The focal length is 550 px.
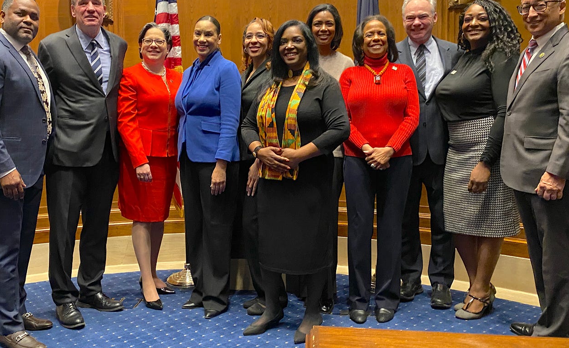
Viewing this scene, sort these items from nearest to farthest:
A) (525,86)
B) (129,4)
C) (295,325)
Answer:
(525,86), (295,325), (129,4)

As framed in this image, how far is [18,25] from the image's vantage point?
103 inches

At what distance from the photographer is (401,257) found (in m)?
3.33

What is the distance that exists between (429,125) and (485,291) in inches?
38.8

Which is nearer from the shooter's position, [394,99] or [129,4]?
[394,99]

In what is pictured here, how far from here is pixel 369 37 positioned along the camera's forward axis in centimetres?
300

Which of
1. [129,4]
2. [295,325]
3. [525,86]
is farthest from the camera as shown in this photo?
[129,4]

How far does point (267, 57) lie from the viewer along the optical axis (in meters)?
3.20

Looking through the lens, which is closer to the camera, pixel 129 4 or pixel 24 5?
pixel 24 5

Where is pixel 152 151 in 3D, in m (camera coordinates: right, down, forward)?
(-0.77, -0.13, 3.20)

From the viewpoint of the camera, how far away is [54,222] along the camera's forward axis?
2989 millimetres

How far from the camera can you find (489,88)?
9.75 ft

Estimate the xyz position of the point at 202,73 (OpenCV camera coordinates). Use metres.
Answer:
(-0.46, -0.57, 3.11)

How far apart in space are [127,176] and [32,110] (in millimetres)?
727

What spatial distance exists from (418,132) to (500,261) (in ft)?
3.82

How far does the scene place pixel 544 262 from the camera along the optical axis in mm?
2470

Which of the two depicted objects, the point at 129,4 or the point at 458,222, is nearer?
the point at 458,222

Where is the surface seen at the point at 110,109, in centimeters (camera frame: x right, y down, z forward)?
(-97, -36, 308)

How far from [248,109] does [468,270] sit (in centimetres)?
160

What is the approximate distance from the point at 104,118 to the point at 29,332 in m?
1.18

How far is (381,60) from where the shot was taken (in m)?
3.02

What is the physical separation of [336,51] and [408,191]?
38.3 inches

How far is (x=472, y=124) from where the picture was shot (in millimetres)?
3019
